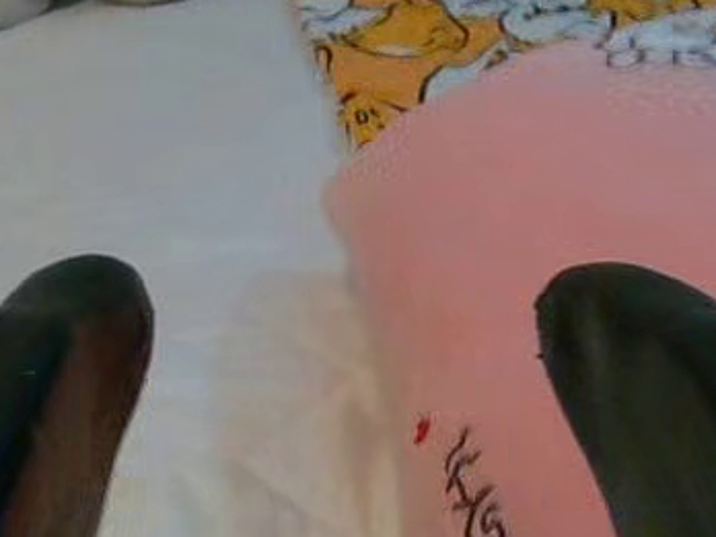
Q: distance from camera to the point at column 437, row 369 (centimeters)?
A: It's about 26.8 centimeters away.
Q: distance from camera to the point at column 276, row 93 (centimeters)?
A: It's about 76.4 centimeters away.
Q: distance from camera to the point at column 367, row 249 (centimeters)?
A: It's about 35.4 centimeters away.
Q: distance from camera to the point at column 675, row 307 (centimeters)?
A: It's about 8.9 centimeters away.
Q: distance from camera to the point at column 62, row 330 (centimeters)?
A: It's about 7.9 centimeters away.
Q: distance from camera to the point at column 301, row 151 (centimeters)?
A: It's about 66.5 centimeters away.
